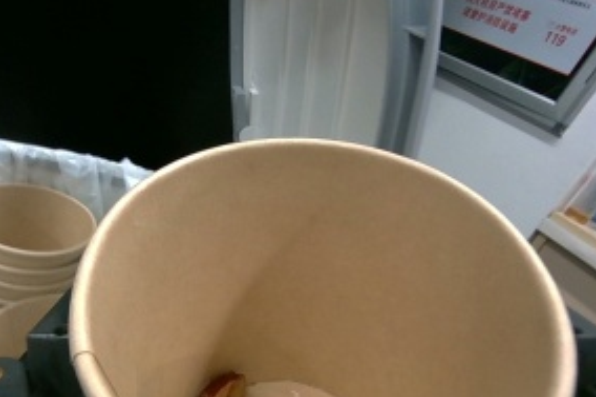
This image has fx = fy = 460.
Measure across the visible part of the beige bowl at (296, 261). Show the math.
True size ≈ 7.4 cm
Edges: (72, 317), (567, 322)
Size in the image = √((567 - 72)² + (322 - 317)²) = 495 px
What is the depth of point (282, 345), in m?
0.152
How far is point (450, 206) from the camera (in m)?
0.091
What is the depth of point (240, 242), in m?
0.116
